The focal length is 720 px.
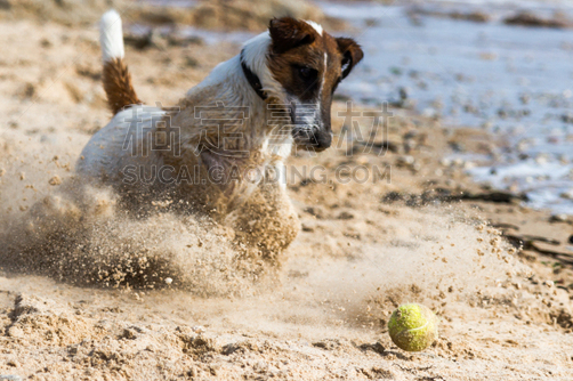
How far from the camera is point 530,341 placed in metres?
4.05

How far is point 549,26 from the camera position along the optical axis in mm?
15274

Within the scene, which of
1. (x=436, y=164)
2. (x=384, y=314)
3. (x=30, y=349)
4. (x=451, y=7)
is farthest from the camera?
(x=451, y=7)

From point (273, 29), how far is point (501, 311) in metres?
2.18

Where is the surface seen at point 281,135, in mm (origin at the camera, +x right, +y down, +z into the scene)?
(-33, -350, 4529)

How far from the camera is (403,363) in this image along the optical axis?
362 centimetres

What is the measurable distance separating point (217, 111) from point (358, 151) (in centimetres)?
328

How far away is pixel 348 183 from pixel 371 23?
9.28 metres

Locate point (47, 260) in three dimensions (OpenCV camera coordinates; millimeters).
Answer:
(-1499, 440, 4490)

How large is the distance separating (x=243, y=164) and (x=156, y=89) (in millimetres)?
4263

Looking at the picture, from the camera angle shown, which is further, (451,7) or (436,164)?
(451,7)

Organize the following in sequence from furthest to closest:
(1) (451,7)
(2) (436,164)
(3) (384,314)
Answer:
(1) (451,7) → (2) (436,164) → (3) (384,314)

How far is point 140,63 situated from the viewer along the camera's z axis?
388 inches

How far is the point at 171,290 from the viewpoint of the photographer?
4.33 metres

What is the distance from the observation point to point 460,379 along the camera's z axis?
3484mm

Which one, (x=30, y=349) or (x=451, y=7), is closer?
(x=30, y=349)

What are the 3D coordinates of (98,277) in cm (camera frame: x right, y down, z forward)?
(-113, 52, 432)

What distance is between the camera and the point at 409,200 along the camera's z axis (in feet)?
20.0

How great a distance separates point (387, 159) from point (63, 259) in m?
3.87

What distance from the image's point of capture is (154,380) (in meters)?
3.16

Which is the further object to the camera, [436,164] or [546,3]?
[546,3]

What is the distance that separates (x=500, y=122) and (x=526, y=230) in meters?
3.09

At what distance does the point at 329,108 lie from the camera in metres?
4.45
